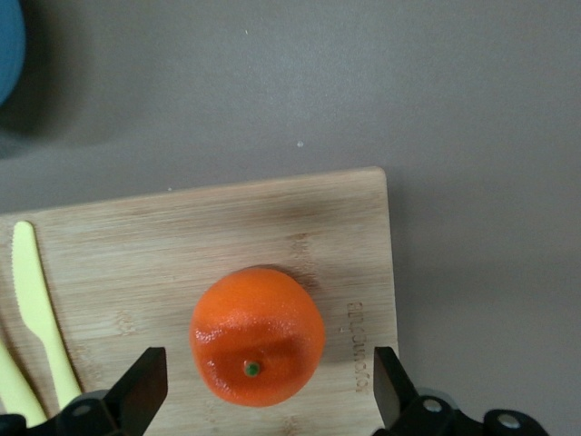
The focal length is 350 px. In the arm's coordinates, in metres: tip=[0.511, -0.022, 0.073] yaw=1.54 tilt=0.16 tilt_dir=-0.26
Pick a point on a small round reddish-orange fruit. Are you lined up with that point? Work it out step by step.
Small round reddish-orange fruit: pixel (259, 337)
Where the gripper would land: (273, 342)
Offset right in the image ≈ -0.007 m
Offset up in the image ≈ 0.003 m
Image right, in the arm's axes = (cos(yaw), sin(yaw)) = (cos(1.54), sin(1.54)) = (0.031, 1.000)
Image up, in the arm's axes = (-sin(yaw), cos(yaw)) = (-1.000, 0.031)
Move = offset right * image right + offset up * image up = -0.007 * (0.031, 1.000) + 0.003 * (-1.000, 0.031) = (-0.003, -0.007) m
New position = tip + move = (0.511, -0.022) + (-0.003, -0.007) = (0.508, -0.029) m
Length of the move = sqrt((-0.003)^2 + (-0.007)^2) = 0.008 m
Lined up (within 0.02 m)? 0.008 < 0.02, so yes
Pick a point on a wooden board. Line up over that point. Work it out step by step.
Wooden board: pixel (273, 228)
Where the gripper would land: (273, 342)
Offset right in the image ≈ -0.003 m
Offset up in the image ≈ 0.043 m
Image right, in the arm's axes = (cos(yaw), sin(yaw)) = (cos(1.54), sin(1.54)) = (0.031, 1.000)
Image up, in the arm's axes = (-sin(yaw), cos(yaw)) = (-1.000, 0.031)
Move = offset right * image right + offset up * image up = -0.003 * (0.031, 1.000) + 0.043 * (-1.000, 0.031) = (-0.043, -0.002) m
New position = tip + move = (0.511, -0.022) + (-0.043, -0.002) = (0.468, -0.024) m
Length of the move = sqrt((-0.043)^2 + (-0.002)^2) = 0.043 m
Lined up to begin with (within 0.02 m)? 0.043 >= 0.02, so no
